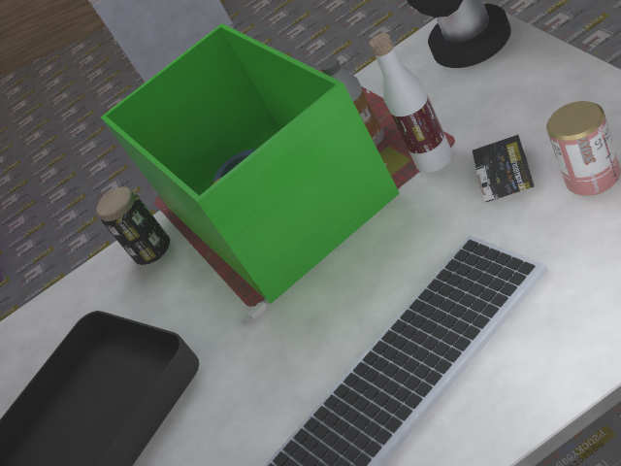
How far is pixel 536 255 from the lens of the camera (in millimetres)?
1182

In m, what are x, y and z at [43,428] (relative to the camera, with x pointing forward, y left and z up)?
(1.359, 0.402, -0.294)

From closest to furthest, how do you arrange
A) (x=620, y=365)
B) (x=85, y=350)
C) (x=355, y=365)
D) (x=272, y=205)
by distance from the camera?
(x=620, y=365)
(x=355, y=365)
(x=272, y=205)
(x=85, y=350)

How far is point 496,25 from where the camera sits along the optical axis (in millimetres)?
1519

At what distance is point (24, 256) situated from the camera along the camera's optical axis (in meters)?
2.98

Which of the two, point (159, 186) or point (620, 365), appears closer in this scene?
point (620, 365)

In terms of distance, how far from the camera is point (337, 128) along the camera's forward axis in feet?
4.17

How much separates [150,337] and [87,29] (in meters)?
2.95

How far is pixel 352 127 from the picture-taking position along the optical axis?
128.4 cm

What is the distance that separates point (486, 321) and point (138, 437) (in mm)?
497

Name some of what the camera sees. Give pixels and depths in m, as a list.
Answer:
- keyboard (413,359): 1.128 m
- can (583,148): 1.152 m

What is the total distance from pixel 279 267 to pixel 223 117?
39.6cm

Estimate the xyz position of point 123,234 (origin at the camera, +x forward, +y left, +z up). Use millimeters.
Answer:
(1482, 306, -2)

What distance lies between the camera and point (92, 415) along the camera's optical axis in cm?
133.3

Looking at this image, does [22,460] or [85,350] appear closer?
[22,460]

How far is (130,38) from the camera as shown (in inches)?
131.96

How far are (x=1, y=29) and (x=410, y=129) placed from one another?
3.15 meters

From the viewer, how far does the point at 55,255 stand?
2.90 metres
